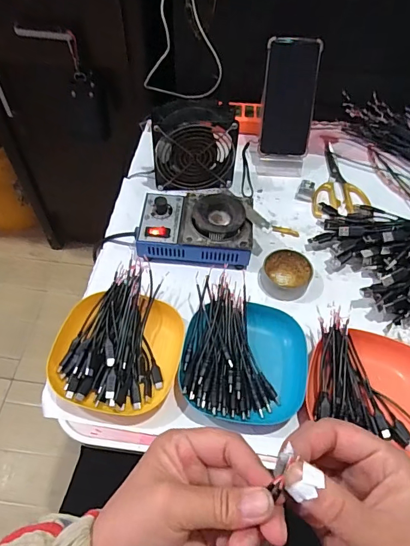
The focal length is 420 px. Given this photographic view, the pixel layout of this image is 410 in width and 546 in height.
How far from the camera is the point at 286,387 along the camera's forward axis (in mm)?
459

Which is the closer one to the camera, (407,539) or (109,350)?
(407,539)

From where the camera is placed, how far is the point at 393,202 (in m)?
0.638

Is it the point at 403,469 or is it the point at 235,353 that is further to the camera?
the point at 235,353

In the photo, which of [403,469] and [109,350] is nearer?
[403,469]

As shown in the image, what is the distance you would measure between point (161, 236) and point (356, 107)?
0.433 meters

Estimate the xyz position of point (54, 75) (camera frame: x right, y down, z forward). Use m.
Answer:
(-0.294, -0.385, 0.816)

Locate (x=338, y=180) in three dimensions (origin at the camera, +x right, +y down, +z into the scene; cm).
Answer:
(21.1, -14.7, 66.4)

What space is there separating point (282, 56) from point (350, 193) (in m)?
0.226

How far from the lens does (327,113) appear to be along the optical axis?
2.389 feet

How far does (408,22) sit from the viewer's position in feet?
2.123

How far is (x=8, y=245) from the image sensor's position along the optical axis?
4.010 feet

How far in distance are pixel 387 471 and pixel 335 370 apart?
22.4 cm

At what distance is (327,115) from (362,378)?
1.559 ft

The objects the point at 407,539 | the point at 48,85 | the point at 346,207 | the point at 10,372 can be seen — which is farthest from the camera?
the point at 10,372

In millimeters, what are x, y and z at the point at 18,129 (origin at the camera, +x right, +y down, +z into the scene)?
(-394, -304, 887)

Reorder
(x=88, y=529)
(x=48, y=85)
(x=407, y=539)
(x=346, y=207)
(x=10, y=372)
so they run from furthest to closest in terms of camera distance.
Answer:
(x=10, y=372) > (x=48, y=85) > (x=346, y=207) > (x=88, y=529) > (x=407, y=539)

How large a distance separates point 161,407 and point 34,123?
711 millimetres

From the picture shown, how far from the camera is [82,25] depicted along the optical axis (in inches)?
27.39

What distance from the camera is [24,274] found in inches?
45.77

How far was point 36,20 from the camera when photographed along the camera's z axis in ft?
2.222

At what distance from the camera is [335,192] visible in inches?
25.46

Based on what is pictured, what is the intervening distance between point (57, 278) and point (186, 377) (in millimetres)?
815
